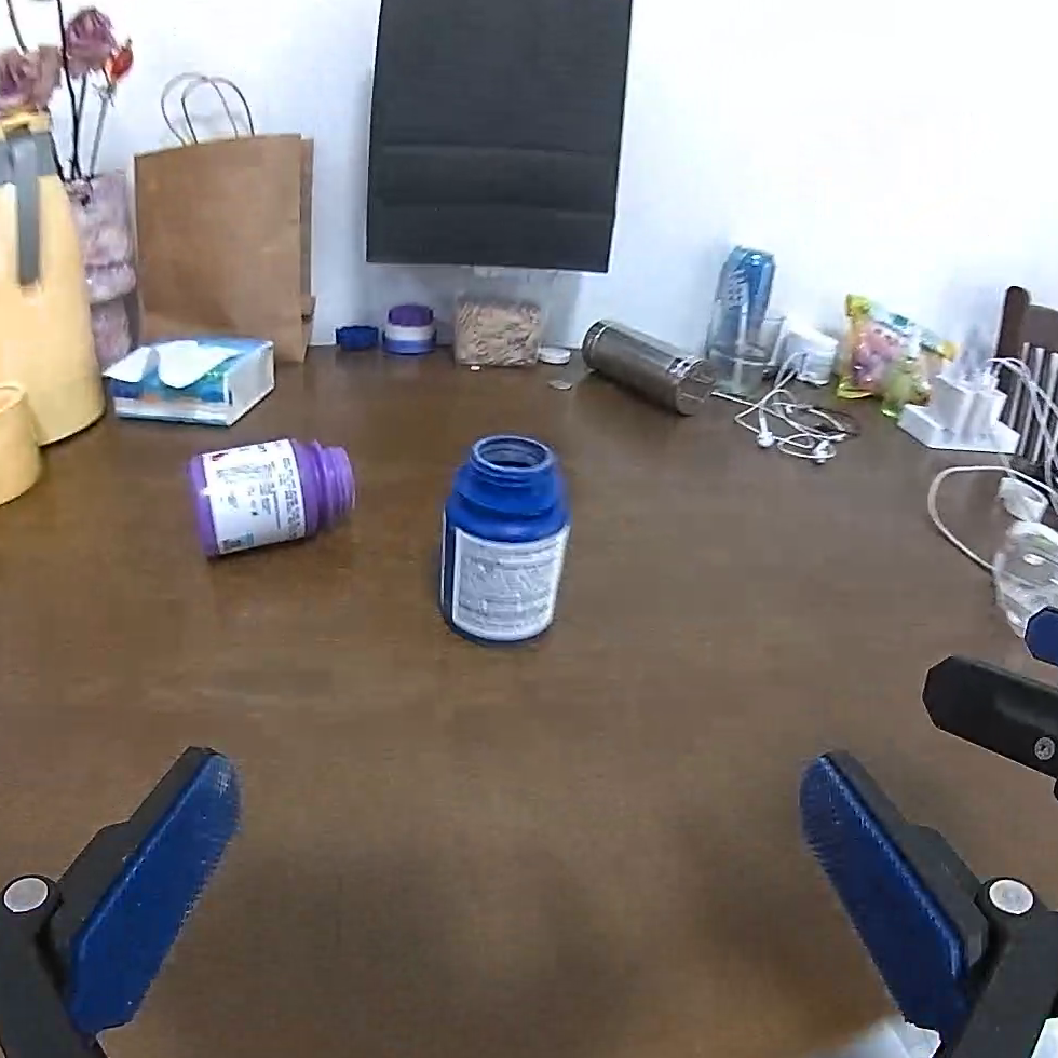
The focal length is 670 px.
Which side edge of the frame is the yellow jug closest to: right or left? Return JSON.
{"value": "left"}
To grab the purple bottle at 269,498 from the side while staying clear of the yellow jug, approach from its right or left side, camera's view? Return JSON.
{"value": "right"}
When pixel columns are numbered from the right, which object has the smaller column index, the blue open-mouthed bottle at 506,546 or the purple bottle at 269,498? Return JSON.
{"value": "the blue open-mouthed bottle"}
